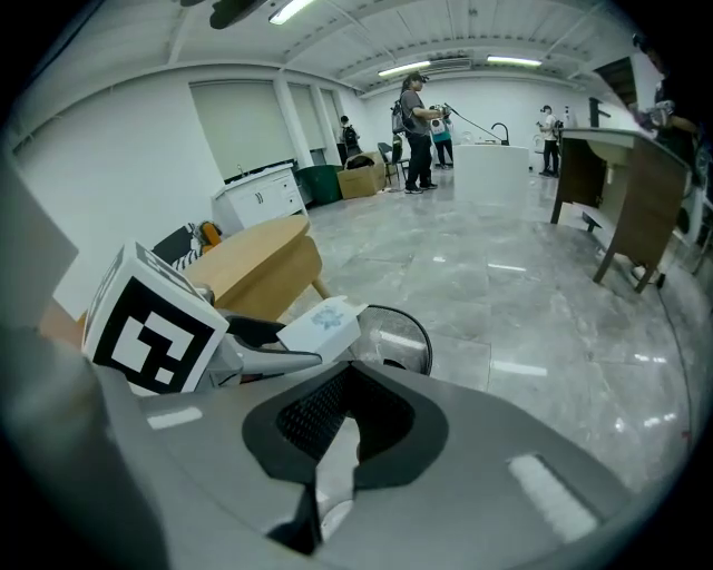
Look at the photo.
1. Say whether pixel 325,256 sits closer to the lens than pixel 355,314 does. (yes/no)
No.
2. Checking: how far is pixel 407,238 from the pack at 321,324? (Unit: centimetres)
105.5
3. What distance separates the pack at 321,324 from the camera? (Unit: centimetres)
21.2
4. Camera-to-pixel 496,351 range? (Unit: centimetres)
42.8
5. what is distance between pixel 325,256 and pixel 477,227
(Unit: centimetres)
112.4
6. Which one is more in the foreground, pixel 300,244 or pixel 407,238?
pixel 300,244
7. Pixel 499,268 is how far from the camera? (Unit: centimetres)
68.3
